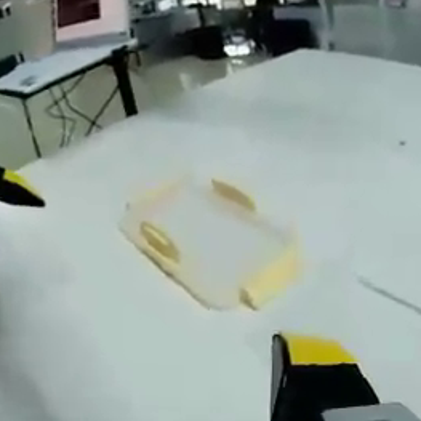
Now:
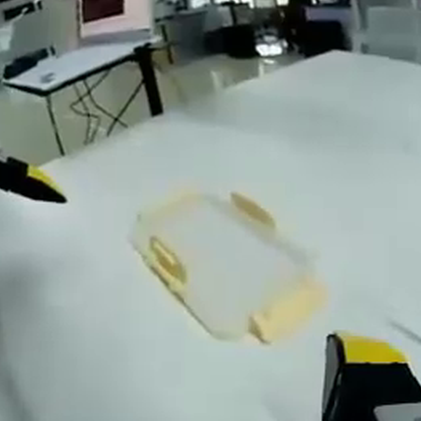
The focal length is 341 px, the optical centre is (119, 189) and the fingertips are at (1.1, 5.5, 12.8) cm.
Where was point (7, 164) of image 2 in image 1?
out of view
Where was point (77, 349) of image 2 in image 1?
[80, 328]
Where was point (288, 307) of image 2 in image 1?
[274, 278]
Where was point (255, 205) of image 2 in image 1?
[235, 190]
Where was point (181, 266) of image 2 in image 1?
[174, 247]
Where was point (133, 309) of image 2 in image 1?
[130, 289]
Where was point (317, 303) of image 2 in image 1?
[300, 273]
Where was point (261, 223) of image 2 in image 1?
[242, 206]
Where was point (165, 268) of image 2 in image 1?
[157, 249]
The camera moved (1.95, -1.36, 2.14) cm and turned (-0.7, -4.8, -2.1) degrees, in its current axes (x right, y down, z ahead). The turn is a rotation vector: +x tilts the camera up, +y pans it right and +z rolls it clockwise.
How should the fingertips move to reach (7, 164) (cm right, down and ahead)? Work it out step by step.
In image 1: out of view, so can't triangulate
Depth ≈ 30.1 cm
Right of the camera ≈ -10.3 cm
Down from the camera ≈ -2.3 cm
From the fingertips = (right, down, depth) − fingertips = (-10.3, -2.3, 30.1) − (1.1, 5.5, 12.8) = (-11.4, -7.8, 17.3) cm
Would the fingertips close on that exact spot? no
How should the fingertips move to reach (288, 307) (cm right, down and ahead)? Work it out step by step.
In image 1: (274, 278)
Lens distortion: too large to triangulate
Depth ≈ 21.3 cm
Right of the camera ≈ 12.1 cm
Down from the camera ≈ 8.5 cm
From the fingertips = (right, down, depth) − fingertips = (12.1, 8.5, 21.3) − (1.1, 5.5, 12.8) = (11.0, 3.0, 8.5) cm
Would the fingertips close on that exact spot? no
